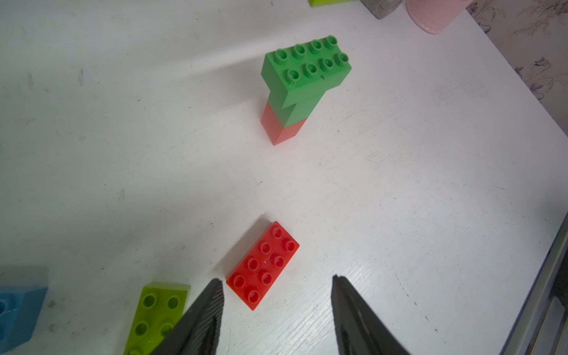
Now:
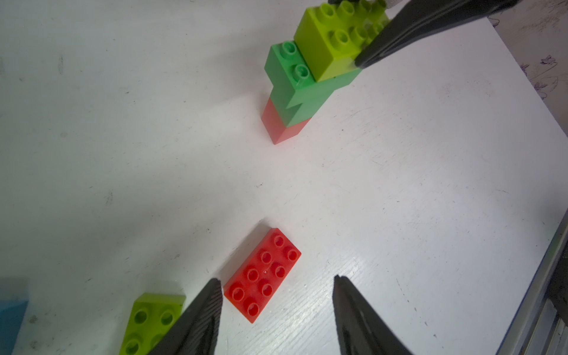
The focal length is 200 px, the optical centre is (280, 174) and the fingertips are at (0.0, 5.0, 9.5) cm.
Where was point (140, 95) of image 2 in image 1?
[150, 102]
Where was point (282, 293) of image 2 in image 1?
[282, 284]
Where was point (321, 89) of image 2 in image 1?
[312, 90]
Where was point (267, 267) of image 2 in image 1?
[267, 257]
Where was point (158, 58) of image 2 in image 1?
[167, 69]
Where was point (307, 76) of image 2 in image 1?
[298, 78]
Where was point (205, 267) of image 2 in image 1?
[209, 259]
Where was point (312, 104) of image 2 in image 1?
[306, 104]
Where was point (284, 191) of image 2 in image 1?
[283, 188]
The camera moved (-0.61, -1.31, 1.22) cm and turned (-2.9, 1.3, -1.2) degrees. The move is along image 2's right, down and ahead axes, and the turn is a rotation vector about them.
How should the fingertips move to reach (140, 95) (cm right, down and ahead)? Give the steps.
Same point in image 1: (150, 102)
Lens distortion: small
With the camera's turn undone = (150, 102) rotated by (2.9, -1.3, 1.2) degrees = (142, 86)
Shift in y = 86 − 95 = -9 px, too small to triangulate
Estimated depth ≈ 18.4 cm
Right of the camera ≈ -12.9 cm
Down from the camera ≈ -6.8 cm
Offset = (right, down, depth) − fingertips = (-12.9, -6.8, 18.4) − (0.0, 5.0, 9.5) = (-12.9, -11.8, 8.9) cm
Between the fingers? no
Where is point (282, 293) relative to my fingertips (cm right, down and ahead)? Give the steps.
Same point in image 1: (282, 284)
Lens distortion: small
With the camera's turn undone = (282, 284) rotated by (2.9, -1.3, 1.2) degrees = (275, 271)
Shift in y = 271 − 293 = -22 px
Pixels from centre = 271 − 174 = 97 px
Depth = (focal length × move down − pixels from centre × move ahead) ÷ shift = (200 × (-1.31) − 97 × 1.22) ÷ (-22) = (-262 − 118.34) ÷ (-22) = -380.34 ÷ (-22) = 17.3 cm
Right of the camera ≈ 0.1 cm
Down from the camera ≈ 9.6 cm
Offset = (right, down, depth) − fingertips = (0.1, 9.6, 17.3) − (0.0, 5.0, 9.5) = (0.1, 4.6, 7.8) cm
Between the fingers? no
